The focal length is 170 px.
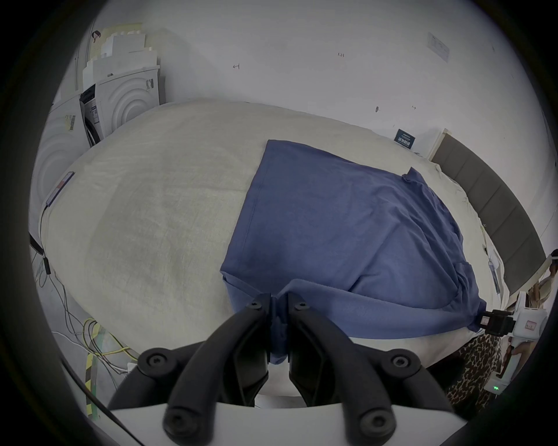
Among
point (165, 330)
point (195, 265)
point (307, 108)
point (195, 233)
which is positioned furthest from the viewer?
point (307, 108)

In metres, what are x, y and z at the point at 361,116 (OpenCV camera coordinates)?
(0.567, -0.737, 0.887)

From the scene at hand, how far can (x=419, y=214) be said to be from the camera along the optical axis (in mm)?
318

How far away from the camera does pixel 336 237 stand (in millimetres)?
238

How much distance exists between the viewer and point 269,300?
9.6 centimetres

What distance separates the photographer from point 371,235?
0.251 meters

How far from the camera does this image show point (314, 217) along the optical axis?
0.846ft

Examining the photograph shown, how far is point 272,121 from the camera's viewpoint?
56.0cm

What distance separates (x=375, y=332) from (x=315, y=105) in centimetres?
119.1

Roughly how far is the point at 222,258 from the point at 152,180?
0.766 ft

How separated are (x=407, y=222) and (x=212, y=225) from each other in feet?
1.242

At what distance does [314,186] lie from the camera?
30.9cm

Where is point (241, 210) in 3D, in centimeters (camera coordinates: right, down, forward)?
(-5.8, -1.9, 24.3)

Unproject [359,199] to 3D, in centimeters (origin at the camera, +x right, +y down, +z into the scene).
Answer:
(16.3, -4.9, 30.8)

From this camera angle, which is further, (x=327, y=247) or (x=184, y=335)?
(x=327, y=247)

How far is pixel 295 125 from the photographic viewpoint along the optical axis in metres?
0.562

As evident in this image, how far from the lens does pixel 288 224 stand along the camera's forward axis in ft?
0.792

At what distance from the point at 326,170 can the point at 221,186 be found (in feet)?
0.757

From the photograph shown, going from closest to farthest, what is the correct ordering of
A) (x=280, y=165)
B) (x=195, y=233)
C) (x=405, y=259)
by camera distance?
(x=195, y=233)
(x=405, y=259)
(x=280, y=165)

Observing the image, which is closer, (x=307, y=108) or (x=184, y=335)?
(x=184, y=335)

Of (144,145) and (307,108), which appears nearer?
(144,145)

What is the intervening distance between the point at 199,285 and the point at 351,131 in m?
0.918

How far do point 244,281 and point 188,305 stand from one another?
0.069 metres
